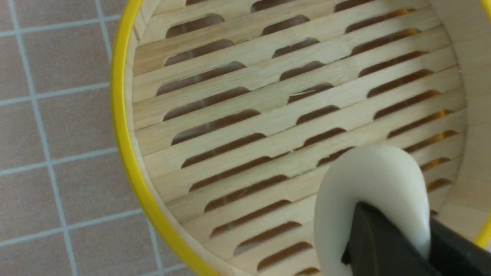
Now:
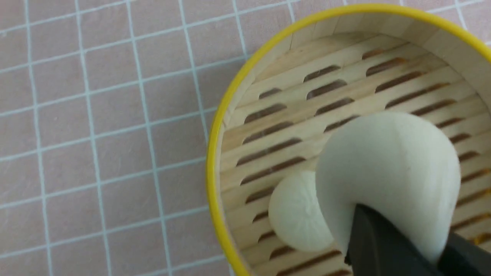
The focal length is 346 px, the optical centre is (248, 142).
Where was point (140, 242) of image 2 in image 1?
[17, 195]
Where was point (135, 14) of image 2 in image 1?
out of view
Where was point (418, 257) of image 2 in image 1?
on the gripper
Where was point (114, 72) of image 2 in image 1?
out of view
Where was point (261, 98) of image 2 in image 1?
[188, 4]
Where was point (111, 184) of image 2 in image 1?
out of view
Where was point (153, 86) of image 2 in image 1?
out of view
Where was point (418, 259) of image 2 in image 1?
on the gripper
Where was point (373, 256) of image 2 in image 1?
on the gripper
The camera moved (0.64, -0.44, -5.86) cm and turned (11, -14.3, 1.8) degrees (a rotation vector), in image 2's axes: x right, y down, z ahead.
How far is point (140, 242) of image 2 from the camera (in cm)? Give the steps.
Same point in image 1: (17, 195)
Lens distortion: small
With the camera's turn undone = (17, 195) rotated by (-11, 14.3, -1.8) degrees = (121, 261)
Shift in x = 121 − 140 = -19 px
Pixels from centre = 121 − 248 = -127 px
Depth = (focal length × move right − pixels from centre × move ahead) / shift = (346 × 0.64 − (-127) × (-5.86)) / (-19) = (221.44 − 744.22) / (-19) = -522.78 / (-19) = 27.5 cm
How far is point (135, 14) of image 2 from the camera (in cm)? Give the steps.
Same point in image 1: out of view, so can't triangulate
Depth ≈ 32.2 cm
